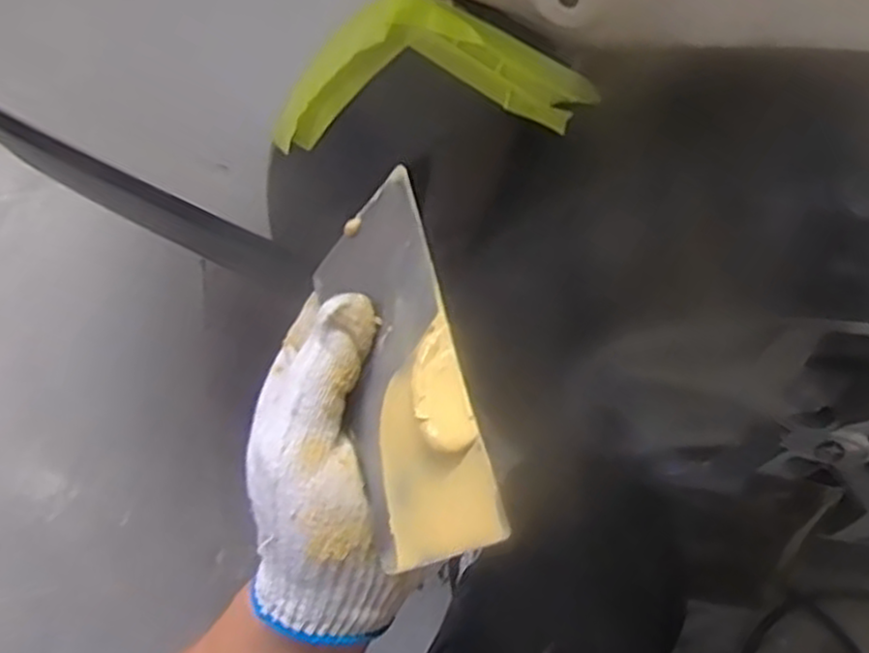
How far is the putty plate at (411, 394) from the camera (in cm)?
29.1
